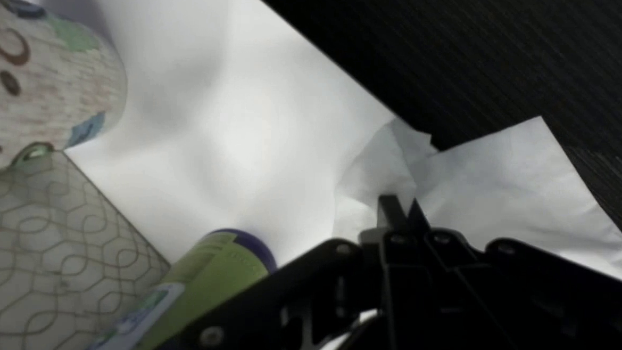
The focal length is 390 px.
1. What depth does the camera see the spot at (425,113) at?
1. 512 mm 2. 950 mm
2
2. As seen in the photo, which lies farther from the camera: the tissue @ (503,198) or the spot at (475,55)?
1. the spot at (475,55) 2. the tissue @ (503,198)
1
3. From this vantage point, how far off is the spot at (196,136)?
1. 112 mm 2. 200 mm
2
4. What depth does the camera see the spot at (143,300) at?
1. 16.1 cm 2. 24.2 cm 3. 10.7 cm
1
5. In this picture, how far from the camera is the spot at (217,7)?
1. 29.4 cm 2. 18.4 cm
2
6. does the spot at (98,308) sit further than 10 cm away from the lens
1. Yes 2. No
1
